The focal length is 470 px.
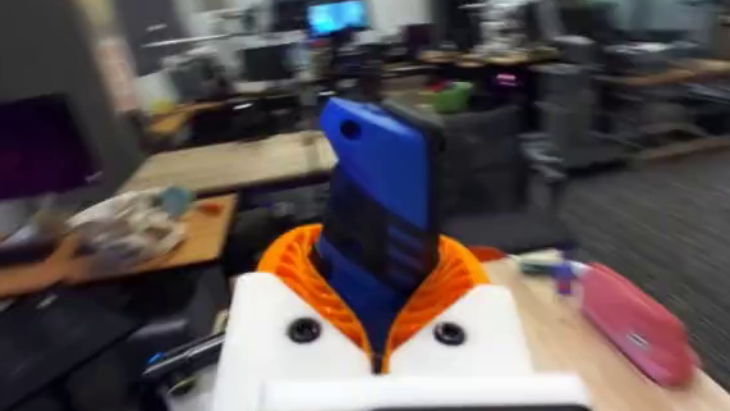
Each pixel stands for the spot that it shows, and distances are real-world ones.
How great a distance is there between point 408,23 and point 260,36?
2012 mm

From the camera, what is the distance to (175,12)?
4.50m

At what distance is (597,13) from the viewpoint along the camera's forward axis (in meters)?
4.04

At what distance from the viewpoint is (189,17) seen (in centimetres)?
465.6

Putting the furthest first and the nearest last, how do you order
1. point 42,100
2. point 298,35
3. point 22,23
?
1. point 298,35
2. point 22,23
3. point 42,100

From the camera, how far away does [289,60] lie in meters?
4.64

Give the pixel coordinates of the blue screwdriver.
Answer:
(380, 201)

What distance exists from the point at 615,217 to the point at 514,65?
1921mm

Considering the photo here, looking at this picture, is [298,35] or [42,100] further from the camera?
[298,35]

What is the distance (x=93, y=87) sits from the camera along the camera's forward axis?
2.45 m

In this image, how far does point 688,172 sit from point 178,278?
3598 millimetres

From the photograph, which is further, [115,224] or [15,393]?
[115,224]

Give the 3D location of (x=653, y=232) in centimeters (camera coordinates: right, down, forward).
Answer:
(165.1, 15.3, 266.7)

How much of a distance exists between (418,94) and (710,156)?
2.73m

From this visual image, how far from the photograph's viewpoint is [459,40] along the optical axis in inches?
227.26

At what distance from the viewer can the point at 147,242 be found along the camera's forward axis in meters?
1.37

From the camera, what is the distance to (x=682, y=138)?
3838 millimetres

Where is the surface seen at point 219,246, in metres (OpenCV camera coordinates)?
(-0.444, 0.124, 1.427)
